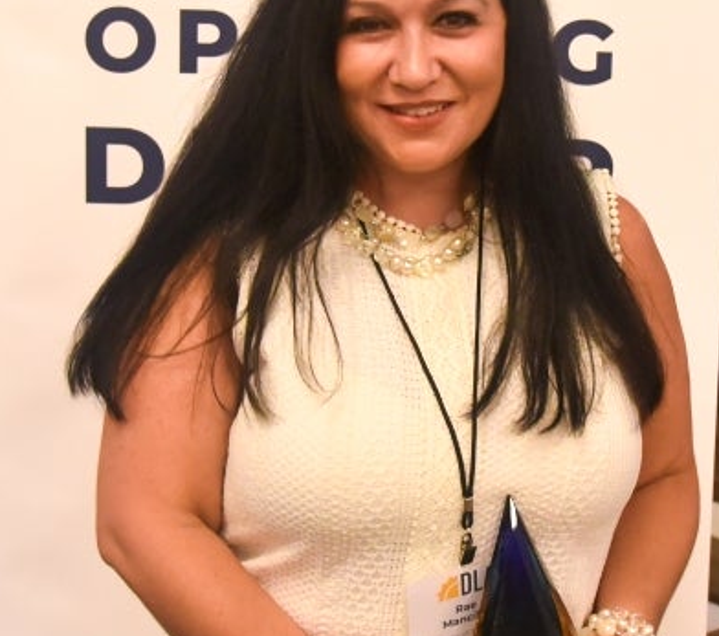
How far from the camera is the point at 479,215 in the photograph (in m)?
1.21

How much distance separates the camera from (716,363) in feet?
5.49

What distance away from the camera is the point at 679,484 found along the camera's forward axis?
52.4 inches

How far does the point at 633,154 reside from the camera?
169 centimetres

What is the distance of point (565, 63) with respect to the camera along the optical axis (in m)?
1.69

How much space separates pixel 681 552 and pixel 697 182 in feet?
1.73

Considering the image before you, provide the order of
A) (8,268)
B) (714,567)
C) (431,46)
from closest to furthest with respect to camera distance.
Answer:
(431,46) → (8,268) → (714,567)

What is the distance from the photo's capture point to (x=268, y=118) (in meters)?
1.15

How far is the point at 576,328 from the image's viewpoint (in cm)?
120

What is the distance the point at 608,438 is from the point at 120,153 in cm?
83

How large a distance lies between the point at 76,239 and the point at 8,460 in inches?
11.7

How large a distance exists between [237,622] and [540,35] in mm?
525

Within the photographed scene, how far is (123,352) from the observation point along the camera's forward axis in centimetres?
116

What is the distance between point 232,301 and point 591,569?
386mm

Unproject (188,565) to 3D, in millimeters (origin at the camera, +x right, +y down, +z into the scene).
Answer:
(-133, 193, 1124)

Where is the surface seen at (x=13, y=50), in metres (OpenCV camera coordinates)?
(-0.42, -0.32, 1.76)

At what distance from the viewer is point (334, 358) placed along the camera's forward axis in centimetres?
114

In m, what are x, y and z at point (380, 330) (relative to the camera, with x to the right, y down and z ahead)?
(0.02, 0.01, 1.16)

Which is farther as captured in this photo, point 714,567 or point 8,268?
point 714,567

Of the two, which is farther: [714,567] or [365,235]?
[714,567]

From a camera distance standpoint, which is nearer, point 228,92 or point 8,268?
point 228,92

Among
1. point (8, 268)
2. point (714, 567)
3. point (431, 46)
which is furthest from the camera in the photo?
point (714, 567)

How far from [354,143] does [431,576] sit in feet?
1.16
